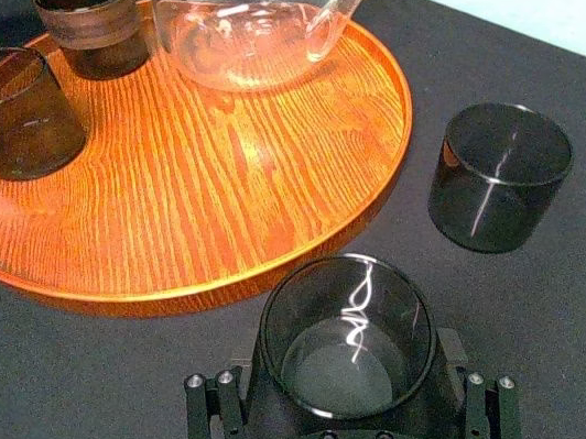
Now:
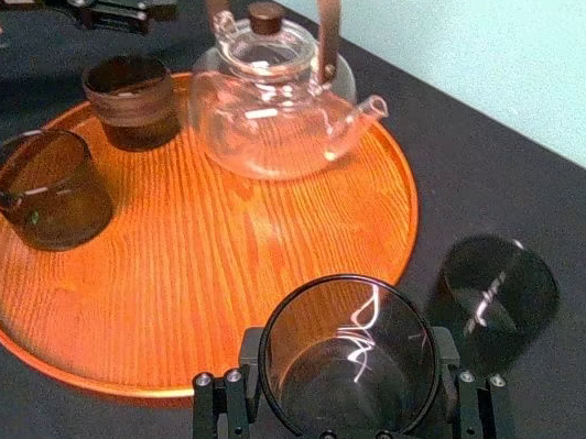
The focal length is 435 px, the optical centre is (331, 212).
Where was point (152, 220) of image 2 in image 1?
[129, 142]
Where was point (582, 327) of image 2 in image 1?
out of view
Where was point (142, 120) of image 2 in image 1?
[105, 40]
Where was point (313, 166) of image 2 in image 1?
[295, 71]
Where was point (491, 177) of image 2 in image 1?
[485, 70]
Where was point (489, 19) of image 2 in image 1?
out of view
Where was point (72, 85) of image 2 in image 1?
[27, 25]
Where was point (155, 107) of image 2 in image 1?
[118, 24]
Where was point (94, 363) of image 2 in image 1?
[82, 280]
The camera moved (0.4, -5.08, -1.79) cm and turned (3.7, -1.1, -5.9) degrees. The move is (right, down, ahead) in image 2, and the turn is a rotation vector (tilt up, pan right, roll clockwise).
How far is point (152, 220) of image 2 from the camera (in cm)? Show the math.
Same point in image 1: (129, 142)
Lens distortion: small
With the camera's turn undone = (129, 142) rotated by (-3.7, 1.1, 5.9) degrees = (148, 151)
Parallax in y = 151 - 220 = -69 px
Pixels from centre = 151 - 212 = -61 px
Depth = (focal length * move down - pixels from centre * move ahead) / parallax = (435 * (-5.08) - (-61) * (-1.79)) / (-69) = (-2209.8 - 109.19) / (-69) = -2318.99 / (-69) = 33.6 cm
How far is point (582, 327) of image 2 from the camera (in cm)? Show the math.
Same point in image 1: out of view, so can't triangulate
Depth by eye ~ 28.8 cm
